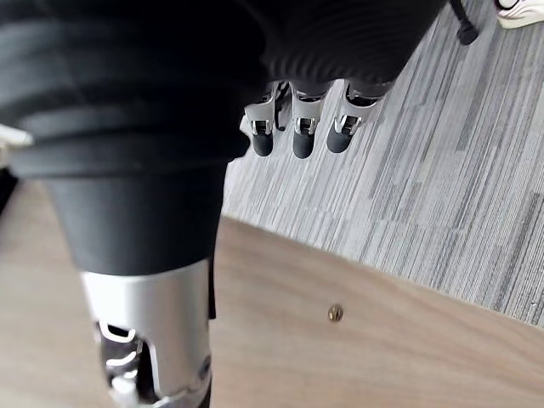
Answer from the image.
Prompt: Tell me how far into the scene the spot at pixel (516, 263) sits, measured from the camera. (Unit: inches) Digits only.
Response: 22.5

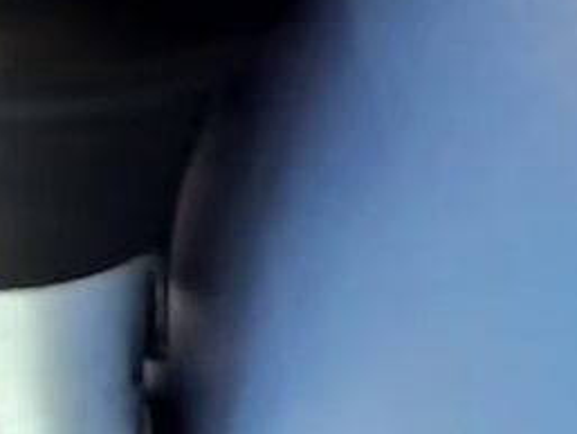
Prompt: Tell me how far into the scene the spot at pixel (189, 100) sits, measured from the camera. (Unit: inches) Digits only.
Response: 3.3

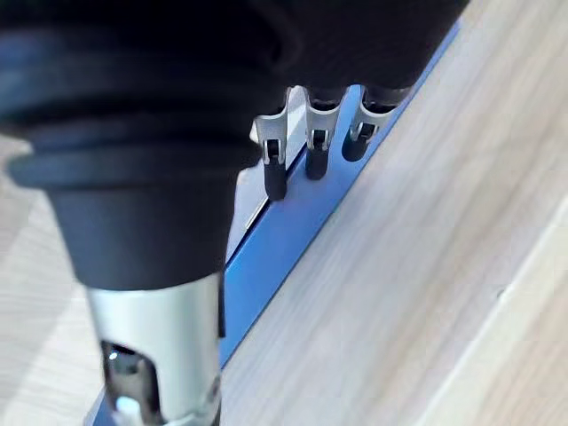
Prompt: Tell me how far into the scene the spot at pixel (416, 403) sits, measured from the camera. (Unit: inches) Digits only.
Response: 4.1

